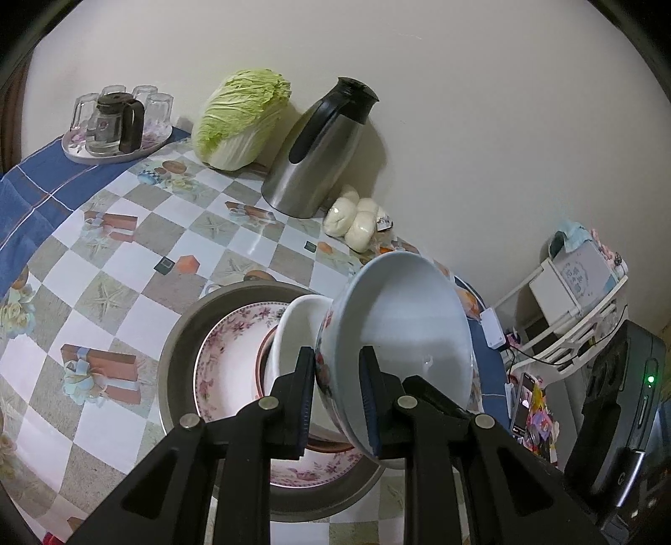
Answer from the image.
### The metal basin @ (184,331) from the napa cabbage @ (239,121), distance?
35.4 centimetres or so.

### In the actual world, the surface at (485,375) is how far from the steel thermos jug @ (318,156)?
Best guess: 58.3 centimetres.

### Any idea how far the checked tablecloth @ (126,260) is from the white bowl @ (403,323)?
approx 31.3 centimetres

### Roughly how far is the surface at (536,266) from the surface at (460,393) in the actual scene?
My estimate is 82.0 centimetres.

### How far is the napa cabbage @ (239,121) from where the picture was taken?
Depth: 34.4 centimetres.

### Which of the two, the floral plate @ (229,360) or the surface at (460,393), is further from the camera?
That's the floral plate @ (229,360).

